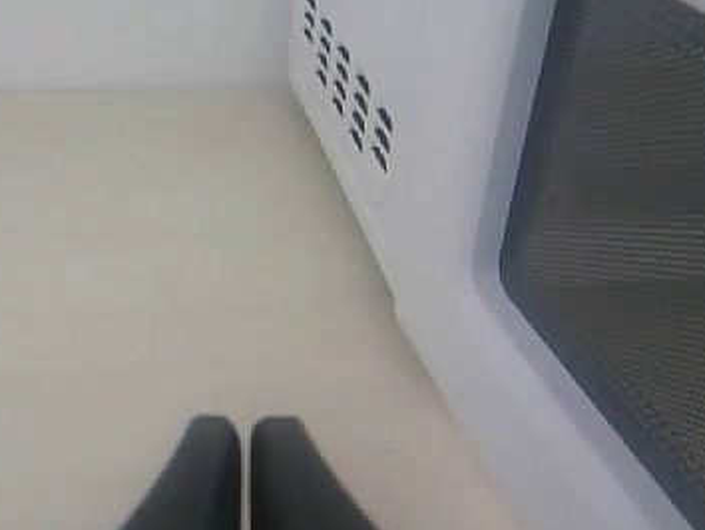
The point at (122,128) has a depth from the camera of 61 centimetres.
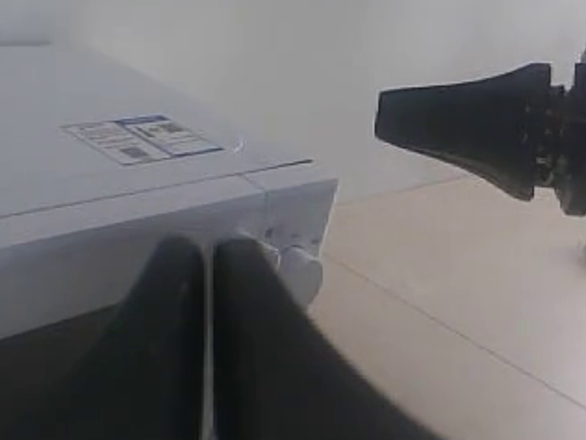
The point at (101,437) has a depth from the camera of 7 centimetres.
